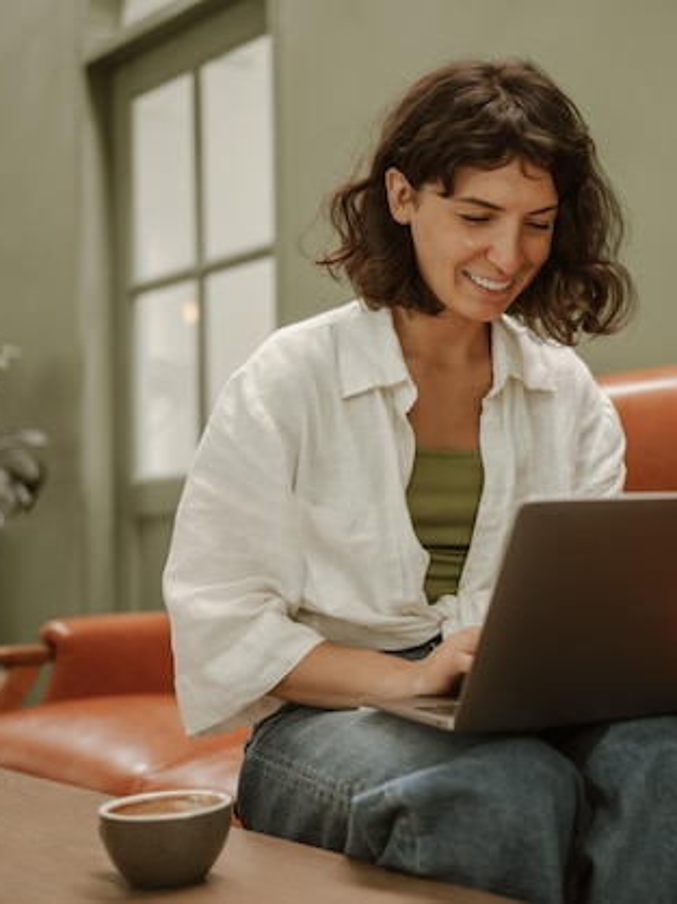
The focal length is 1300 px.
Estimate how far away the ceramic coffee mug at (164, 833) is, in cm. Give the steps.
Opposite edges: (97, 829), (230, 829)
Physical size ~ 8.9 cm
Size in pixels = 230 - 97 = 133 px
Depth = focal length * physical size / size in pixels = 1300 * 8.9 / 133 = 87.0 cm
